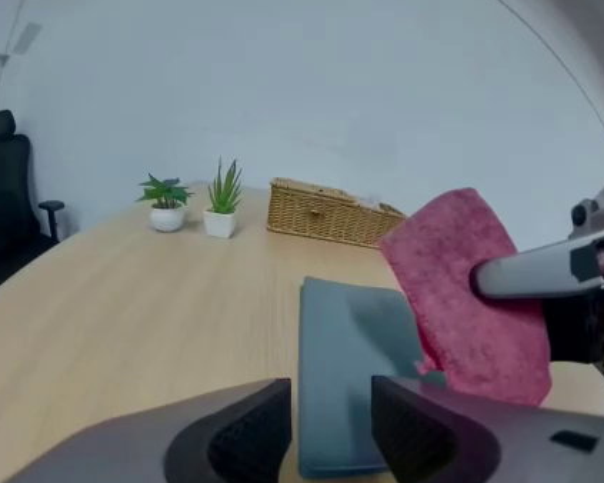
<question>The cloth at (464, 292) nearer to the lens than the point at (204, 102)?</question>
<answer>yes</answer>
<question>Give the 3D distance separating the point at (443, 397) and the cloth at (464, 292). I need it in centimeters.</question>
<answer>8.7</answer>
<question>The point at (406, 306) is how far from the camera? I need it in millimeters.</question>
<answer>261</answer>
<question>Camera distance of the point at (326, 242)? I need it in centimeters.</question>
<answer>46.2</answer>
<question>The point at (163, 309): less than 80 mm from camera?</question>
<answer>no</answer>
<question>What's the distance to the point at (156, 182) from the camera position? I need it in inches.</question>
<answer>13.2</answer>
